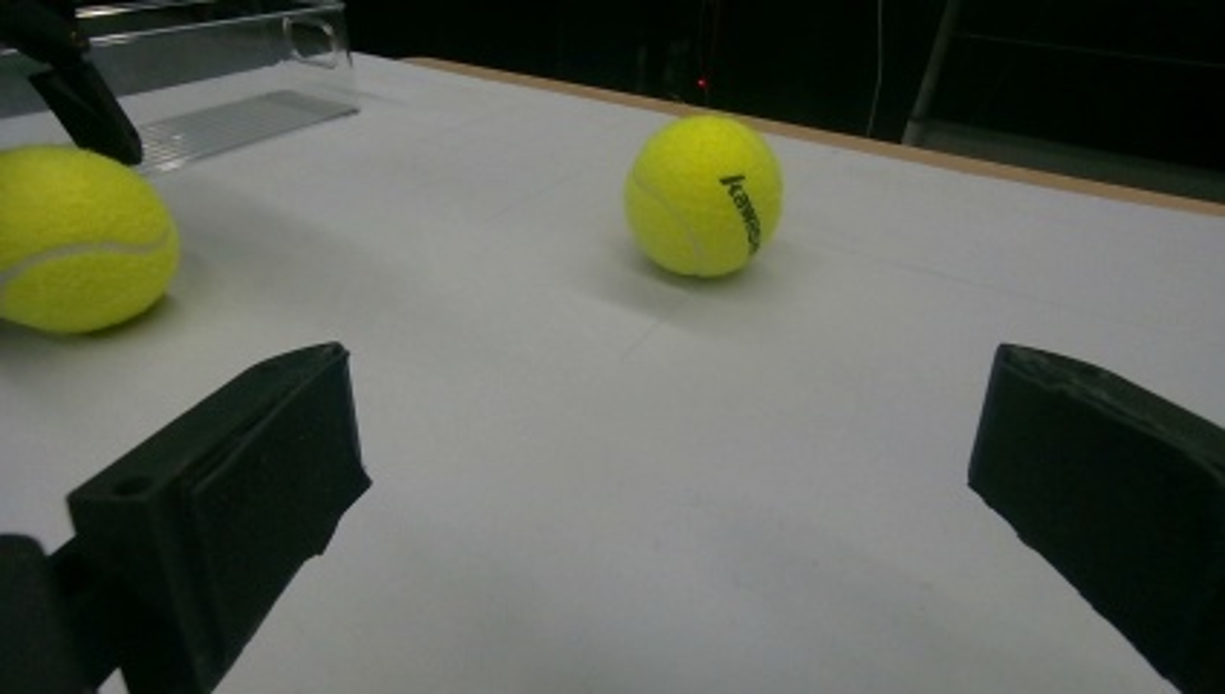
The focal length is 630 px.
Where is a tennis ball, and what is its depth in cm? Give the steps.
Location: (88, 224)
Edge pixels: (89, 154), (89, 331)
Span in pixels = 331 − 154 = 177 px
Physical span ≈ 6.2 cm
Depth = focal length × physical span ÷ span in pixels = 630 × 6.2 ÷ 177 = 22.1 cm
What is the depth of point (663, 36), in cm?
169.9
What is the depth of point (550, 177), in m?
0.370
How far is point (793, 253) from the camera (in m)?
0.301
